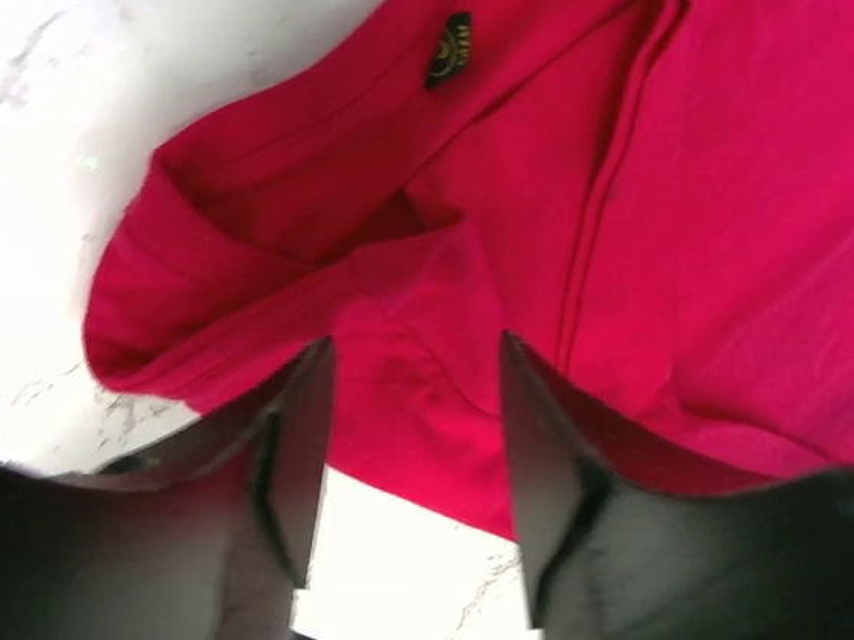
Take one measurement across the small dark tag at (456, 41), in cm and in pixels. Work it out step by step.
Real size ≈ 1.9 cm
Endpoints: (440, 84), (469, 12)
Size in the image = √((469 − 440)² + (84 − 12)²) = 78 px
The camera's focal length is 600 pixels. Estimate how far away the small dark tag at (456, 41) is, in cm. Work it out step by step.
Depth = focal length × real size ÷ size in the image = 600 × 1.9 ÷ 78 = 14.6 cm
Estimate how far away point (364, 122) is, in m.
0.16
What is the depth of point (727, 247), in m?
0.24
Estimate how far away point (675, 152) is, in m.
0.20
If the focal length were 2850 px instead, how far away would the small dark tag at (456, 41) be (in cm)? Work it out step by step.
Depth = focal length × real size ÷ size in the image = 2850 × 1.9 ÷ 78 = 69.4 cm
